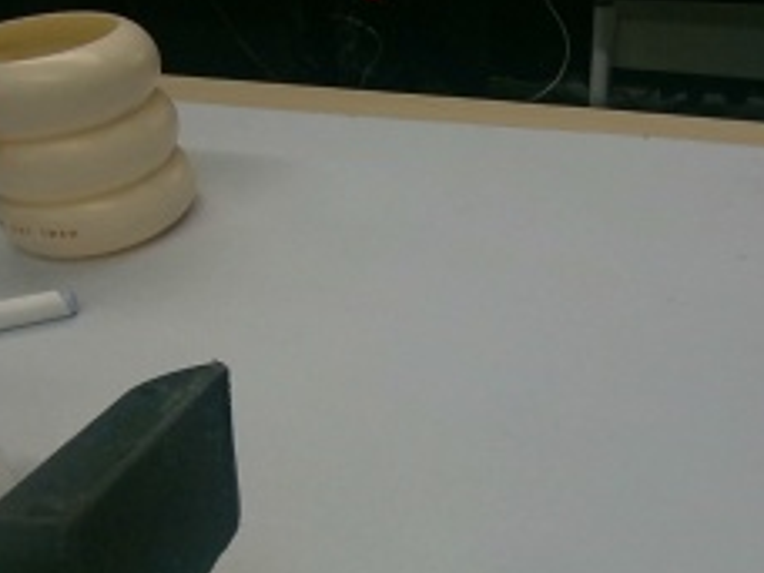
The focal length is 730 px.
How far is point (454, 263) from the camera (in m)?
0.353
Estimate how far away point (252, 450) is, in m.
0.265
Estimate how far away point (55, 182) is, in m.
0.341
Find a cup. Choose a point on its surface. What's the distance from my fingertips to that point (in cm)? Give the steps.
Where the fingertips would meet: at (522, 396), depth ~ 11.2 cm
Cup: at (45, 82), depth ~ 31.8 cm
Forward = object depth - fingertip depth = 31.8 - 11.2 = 20.6 cm
Right of the fingertips ~ -19.3 cm
Down from the fingertips ~ -12.6 cm
Distance = sqrt(forward**2 + right**2 + down**2) = sqrt(20.6**2 + (-19.3)**2 + (-12.6)**2) = 30.9 cm
